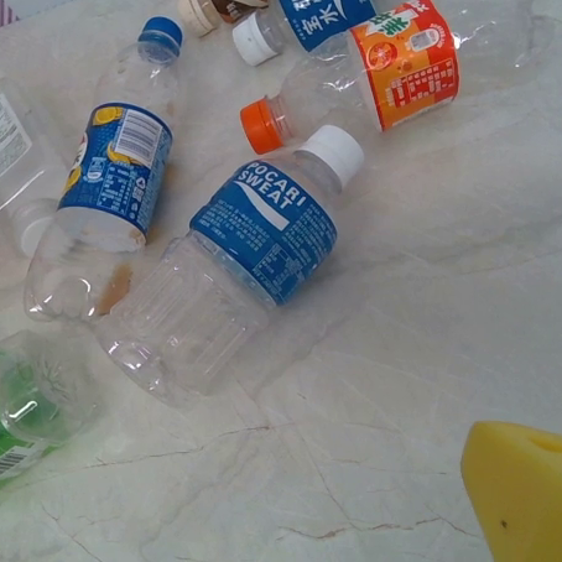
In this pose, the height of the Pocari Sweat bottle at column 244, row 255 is 6.5 cm.
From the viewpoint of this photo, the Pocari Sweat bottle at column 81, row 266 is 27.6 cm away.
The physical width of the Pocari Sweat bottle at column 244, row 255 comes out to 6.1 cm.
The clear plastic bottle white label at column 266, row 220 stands 6.5 cm high.
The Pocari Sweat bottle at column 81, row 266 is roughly 5.3 cm across.
